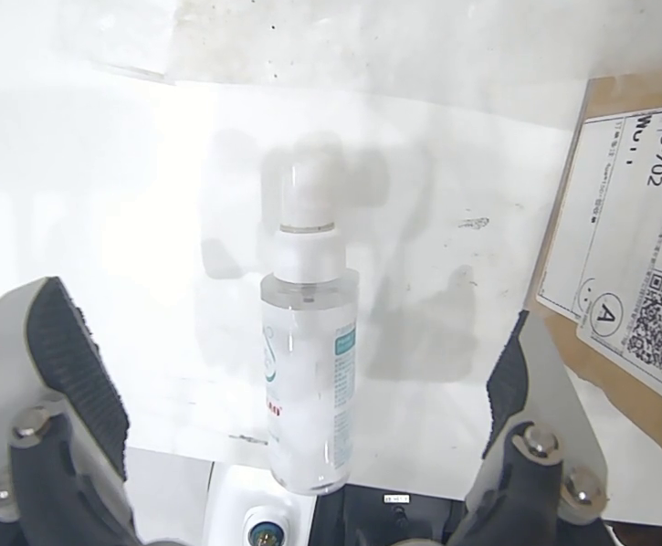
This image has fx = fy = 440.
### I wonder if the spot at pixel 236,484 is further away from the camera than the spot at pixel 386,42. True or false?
True

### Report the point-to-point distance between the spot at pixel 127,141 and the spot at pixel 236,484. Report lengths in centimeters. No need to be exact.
53

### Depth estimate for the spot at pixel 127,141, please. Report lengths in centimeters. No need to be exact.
17

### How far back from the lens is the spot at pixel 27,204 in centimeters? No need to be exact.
18

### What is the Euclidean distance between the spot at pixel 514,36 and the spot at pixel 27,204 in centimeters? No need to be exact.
21

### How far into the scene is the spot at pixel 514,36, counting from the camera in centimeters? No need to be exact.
17

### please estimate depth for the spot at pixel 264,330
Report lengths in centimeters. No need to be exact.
18

